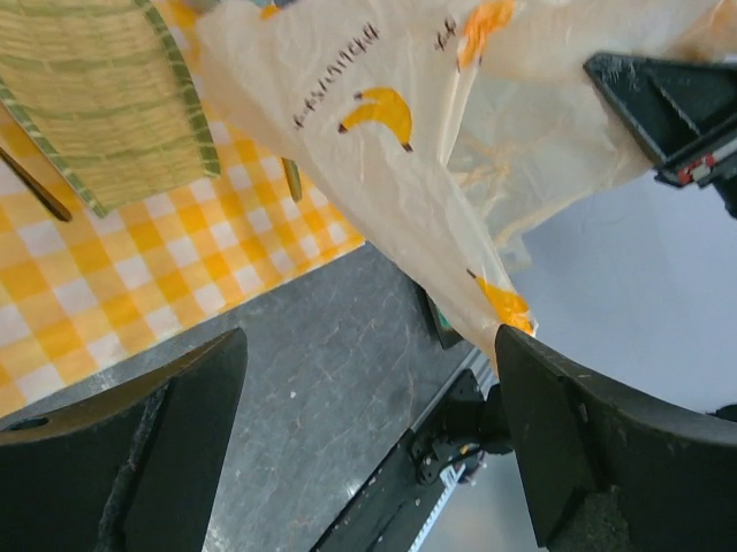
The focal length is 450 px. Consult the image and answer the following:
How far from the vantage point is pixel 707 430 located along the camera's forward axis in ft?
0.211

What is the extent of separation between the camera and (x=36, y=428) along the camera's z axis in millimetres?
69

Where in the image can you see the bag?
(392, 161)

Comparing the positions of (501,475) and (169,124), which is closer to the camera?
(169,124)

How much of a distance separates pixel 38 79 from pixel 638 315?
2.816 ft

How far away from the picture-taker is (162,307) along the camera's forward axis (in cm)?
41.2

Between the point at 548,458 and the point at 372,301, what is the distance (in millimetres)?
523

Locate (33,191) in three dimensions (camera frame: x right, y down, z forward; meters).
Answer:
(-0.273, -0.069, 0.356)

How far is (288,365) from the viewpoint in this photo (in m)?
0.505

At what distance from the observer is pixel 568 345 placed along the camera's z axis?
2.858 ft

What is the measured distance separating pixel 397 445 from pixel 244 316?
28.1cm

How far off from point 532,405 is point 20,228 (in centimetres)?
39.8

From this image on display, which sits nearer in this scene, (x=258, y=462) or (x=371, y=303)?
(x=258, y=462)

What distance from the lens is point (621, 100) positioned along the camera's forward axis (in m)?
0.276

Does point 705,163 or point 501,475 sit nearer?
point 705,163

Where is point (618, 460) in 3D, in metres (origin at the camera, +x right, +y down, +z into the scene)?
(0.040, 0.030, 0.073)

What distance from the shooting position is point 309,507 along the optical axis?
1.605ft

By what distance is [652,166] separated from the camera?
28.6cm
